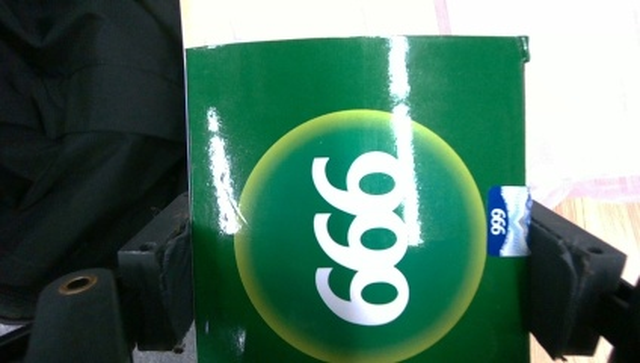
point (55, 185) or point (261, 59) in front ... point (261, 59)
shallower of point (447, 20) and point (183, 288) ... point (183, 288)
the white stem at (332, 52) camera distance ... not visible
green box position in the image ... (355, 204)
